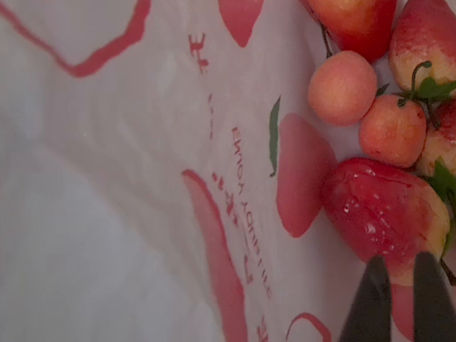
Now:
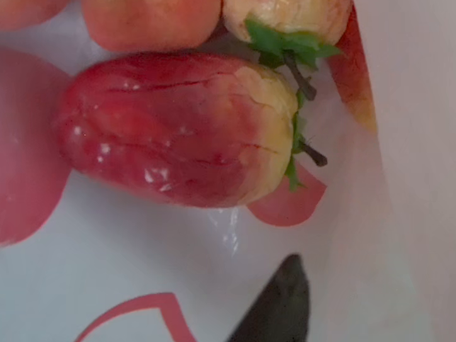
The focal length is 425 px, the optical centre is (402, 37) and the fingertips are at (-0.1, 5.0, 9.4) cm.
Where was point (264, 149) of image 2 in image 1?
[428, 243]
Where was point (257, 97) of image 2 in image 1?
[433, 207]
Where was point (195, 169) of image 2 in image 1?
[391, 235]
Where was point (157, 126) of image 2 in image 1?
[378, 200]
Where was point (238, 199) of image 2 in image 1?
[407, 267]
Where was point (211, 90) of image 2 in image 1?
[410, 191]
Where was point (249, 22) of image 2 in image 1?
[436, 163]
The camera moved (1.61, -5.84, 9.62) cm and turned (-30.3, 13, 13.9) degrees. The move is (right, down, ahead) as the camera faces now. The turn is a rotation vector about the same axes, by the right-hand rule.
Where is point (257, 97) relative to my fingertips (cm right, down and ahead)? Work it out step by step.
Match in image 1: (433, 207)
Lens distortion: small, but non-square pixels can throw off triangulation
Depth: about 14.1 cm
Right of the camera = (x - centre x) * depth / focal length = (257 - 402) * 14.1 / 425 = -4.8 cm
Down from the camera = (y - centre y) * depth / focal length = (97 - 37) * 14.1 / 425 = 2.0 cm
Offset = (right, down, depth) - fingertips = (-4.8, 2.0, 14.1) - (-0.1, 5.0, 9.4) = (-4.7, -3.0, 4.7) cm
Is that point where the fingertips would close? no
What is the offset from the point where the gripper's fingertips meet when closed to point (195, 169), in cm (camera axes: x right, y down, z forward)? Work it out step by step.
Match in image 1: (391, 235)
Lens distortion: small
Corrected for the turn = (391, 235) rotated by (30.3, -13, -13.9) degrees = (315, 9)
Parallax in y = 9 - 169 = -160 px
Pixels from centre = 9 - 37 = -28 px
Depth = (focal length * move down - pixels from centre * move ahead) / parallax = (425 * (-5.84) - (-28) * 9.62) / (-160) = (-2482 - (-269.36)) / (-160) = -2212.64 / (-160) = 13.8 cm
Right of the camera: about -6.7 cm
Down from the camera: about 4.0 cm
Offset = (right, down, depth) - fingertips = (-6.7, 4.0, 13.8) - (-0.1, 5.0, 9.4) = (-6.6, -1.0, 4.4) cm
Is that point where the fingertips would close? no
